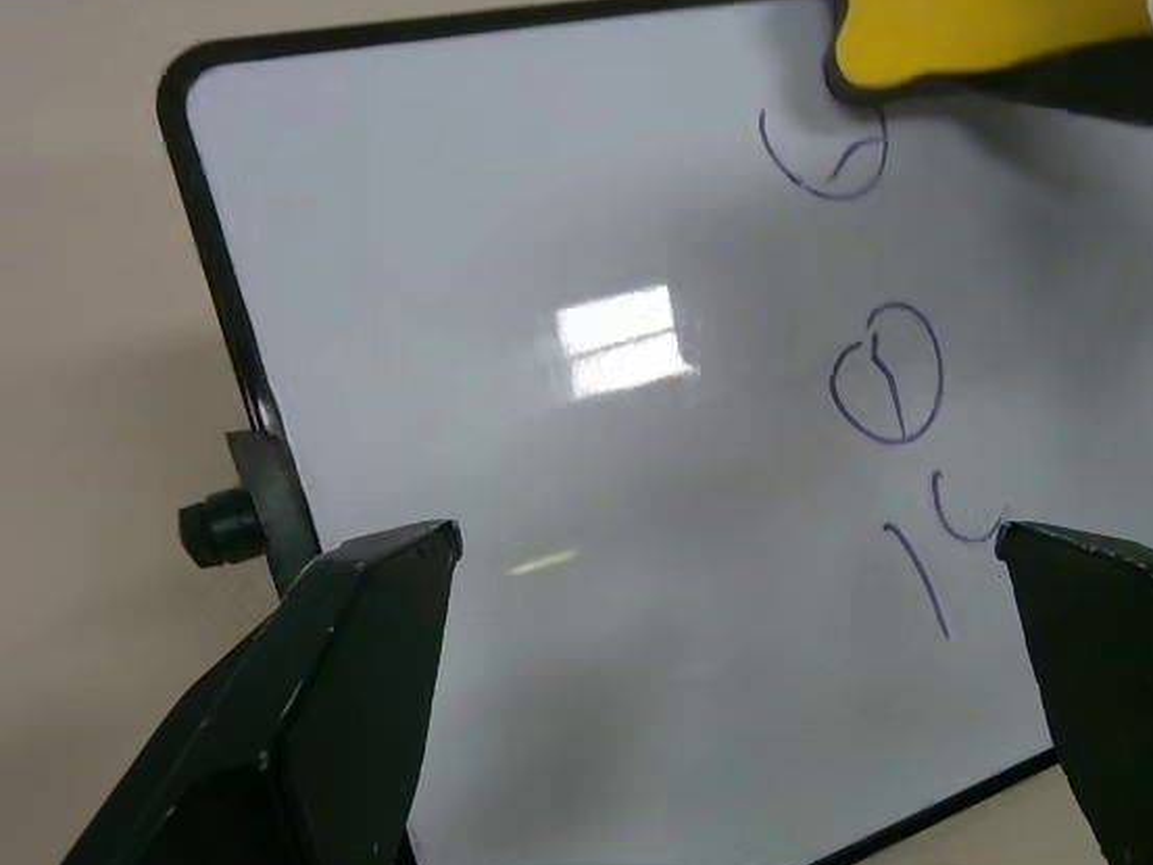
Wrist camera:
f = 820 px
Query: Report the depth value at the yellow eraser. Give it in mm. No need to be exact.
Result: 172
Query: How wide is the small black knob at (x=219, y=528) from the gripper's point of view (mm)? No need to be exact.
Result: 13
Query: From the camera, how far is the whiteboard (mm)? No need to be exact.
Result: 181
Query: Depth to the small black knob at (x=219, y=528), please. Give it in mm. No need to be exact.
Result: 144
